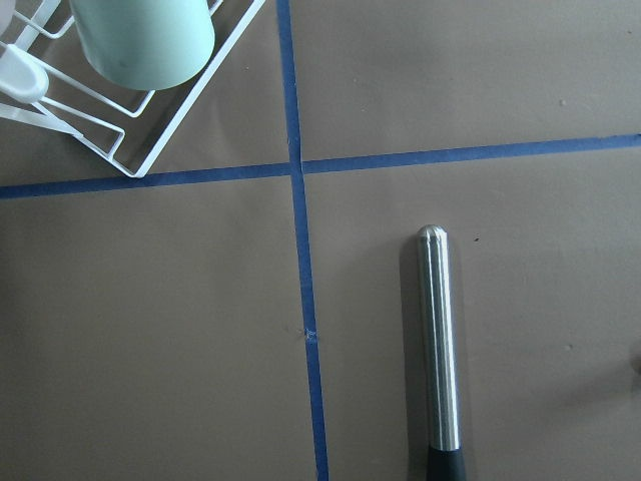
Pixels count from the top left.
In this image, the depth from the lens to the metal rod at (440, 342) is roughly 36 cm.
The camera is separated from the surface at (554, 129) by 35 cm.
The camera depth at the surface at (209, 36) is 27 cm.
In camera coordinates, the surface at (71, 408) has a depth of 38 cm.
